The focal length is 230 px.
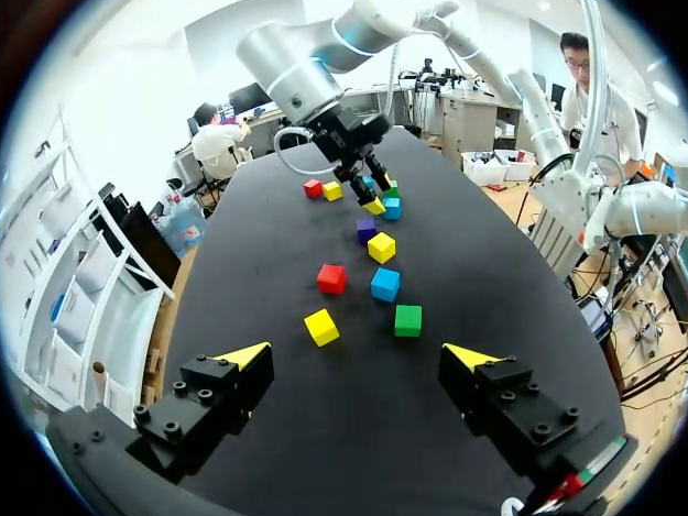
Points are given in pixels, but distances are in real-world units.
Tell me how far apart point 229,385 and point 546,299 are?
39.1cm

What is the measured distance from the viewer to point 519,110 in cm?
143.8

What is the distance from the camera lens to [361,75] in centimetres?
230.7

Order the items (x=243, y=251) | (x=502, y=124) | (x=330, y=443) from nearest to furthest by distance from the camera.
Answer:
1. (x=330, y=443)
2. (x=243, y=251)
3. (x=502, y=124)

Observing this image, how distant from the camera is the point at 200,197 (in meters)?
2.168

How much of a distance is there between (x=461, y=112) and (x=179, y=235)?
2781 mm

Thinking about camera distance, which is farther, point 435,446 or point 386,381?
point 386,381

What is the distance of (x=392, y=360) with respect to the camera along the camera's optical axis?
250mm

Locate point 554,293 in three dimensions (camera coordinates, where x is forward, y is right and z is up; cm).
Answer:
(24.8, 32.8, -5.4)

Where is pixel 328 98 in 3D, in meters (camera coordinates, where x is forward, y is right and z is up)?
(0.274, -0.025, 0.228)

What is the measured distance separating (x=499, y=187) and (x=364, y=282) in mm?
2049

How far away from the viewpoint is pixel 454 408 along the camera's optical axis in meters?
0.193

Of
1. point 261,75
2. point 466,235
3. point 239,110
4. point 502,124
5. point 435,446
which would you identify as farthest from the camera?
point 239,110

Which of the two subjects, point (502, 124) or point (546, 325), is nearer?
point (546, 325)

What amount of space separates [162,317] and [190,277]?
1505 mm

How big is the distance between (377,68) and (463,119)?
1566 millimetres

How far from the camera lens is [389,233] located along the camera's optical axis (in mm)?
400

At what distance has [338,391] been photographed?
0.770 feet

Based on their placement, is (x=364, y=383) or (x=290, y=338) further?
(x=290, y=338)

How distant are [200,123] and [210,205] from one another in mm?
970

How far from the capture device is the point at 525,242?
1.077 ft

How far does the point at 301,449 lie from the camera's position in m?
0.188

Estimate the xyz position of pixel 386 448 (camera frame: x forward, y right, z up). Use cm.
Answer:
(17.8, 4.2, -19.9)
